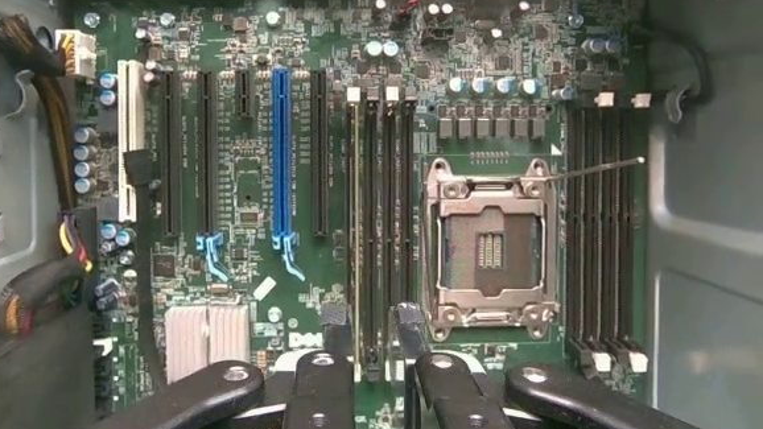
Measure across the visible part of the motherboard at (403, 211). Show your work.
Real size ≈ 30.8 cm
Edge pixels: (102, 242), (644, 188)
Size in pixels = √((644 - 102)² + (242 - 188)²) = 545 px
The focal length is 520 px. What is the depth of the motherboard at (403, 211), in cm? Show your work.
Depth = focal length · real size / size in pixels = 520 · 30.8 / 545 = 29.4 cm
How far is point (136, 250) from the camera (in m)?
0.277
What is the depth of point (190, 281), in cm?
29.0
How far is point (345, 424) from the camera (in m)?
0.083
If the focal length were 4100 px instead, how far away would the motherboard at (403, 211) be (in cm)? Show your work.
Depth = focal length · real size / size in pixels = 4100 · 30.8 / 545 = 231.7 cm
